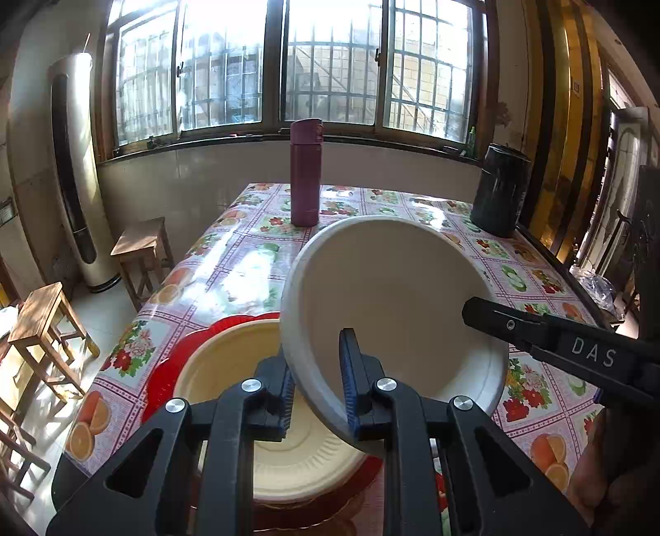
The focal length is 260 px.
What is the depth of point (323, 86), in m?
1.285
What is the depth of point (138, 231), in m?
1.124
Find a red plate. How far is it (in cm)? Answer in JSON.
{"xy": [165, 371], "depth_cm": 19.5}
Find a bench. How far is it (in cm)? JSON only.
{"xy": [141, 239], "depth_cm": 105.8}
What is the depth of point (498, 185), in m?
0.523
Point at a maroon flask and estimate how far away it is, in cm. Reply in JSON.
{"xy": [305, 173], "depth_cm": 47.8}
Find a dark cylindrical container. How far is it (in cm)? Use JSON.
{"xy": [500, 190], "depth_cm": 52.4}
